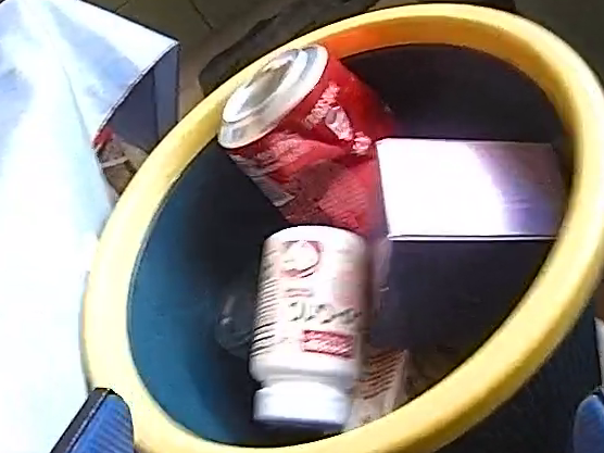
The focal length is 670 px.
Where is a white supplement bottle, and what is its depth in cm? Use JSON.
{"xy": [313, 325], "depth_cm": 27.1}
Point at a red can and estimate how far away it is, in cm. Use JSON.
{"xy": [305, 135], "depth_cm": 29.2}
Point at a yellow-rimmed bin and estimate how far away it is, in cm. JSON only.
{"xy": [577, 276], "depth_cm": 18.4}
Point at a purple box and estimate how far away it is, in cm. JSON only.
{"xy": [468, 211], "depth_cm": 24.4}
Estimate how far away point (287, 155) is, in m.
0.295
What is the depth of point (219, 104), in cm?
33.9
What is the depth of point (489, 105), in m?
0.289
